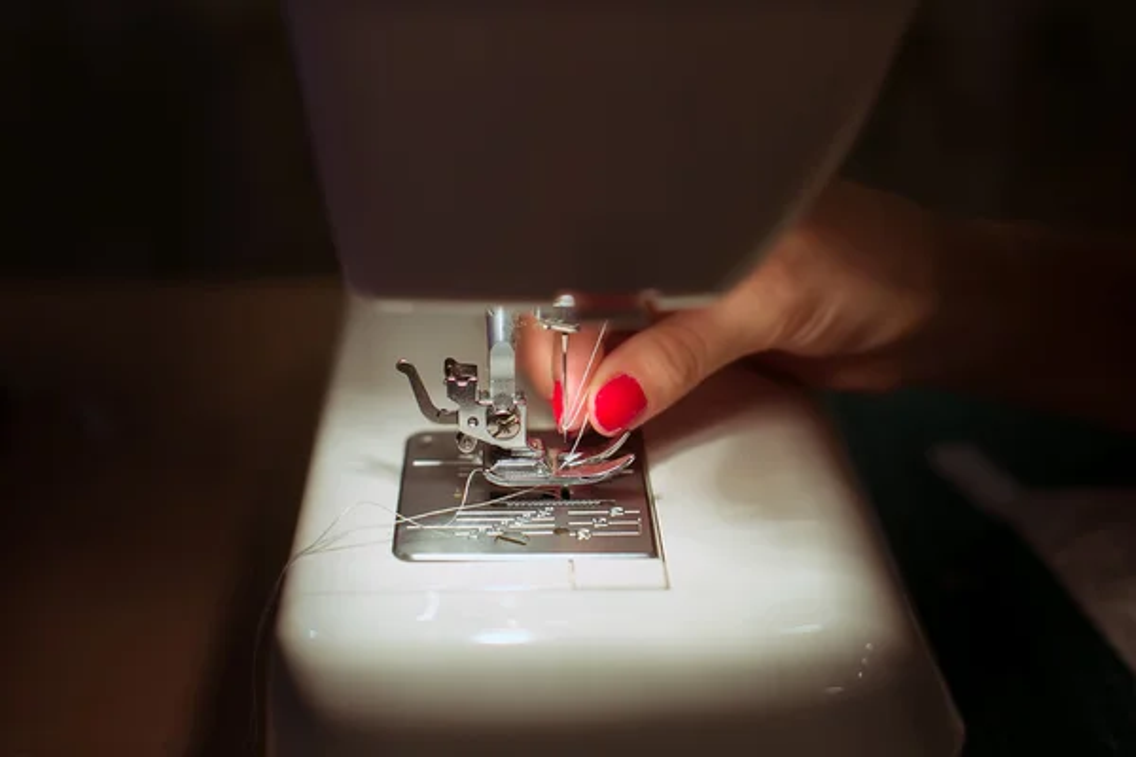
For my lab report, what is the width of the metal presser foot?
around 2.5 centimeters
What's the physical length of the metal needle plate?
around 8.0 centimeters
real length of the metal presser foot?
around 7.3 centimeters
Checking: how far is the metal needle plate from my camera right now?
around 54.0 centimeters
